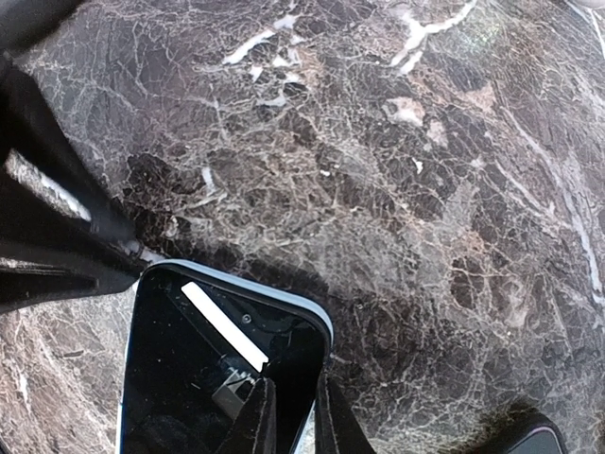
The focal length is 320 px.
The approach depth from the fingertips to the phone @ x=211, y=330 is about 1.9 centimetres.
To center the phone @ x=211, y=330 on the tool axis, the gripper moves 2.9 centimetres left and 0.8 centimetres up.
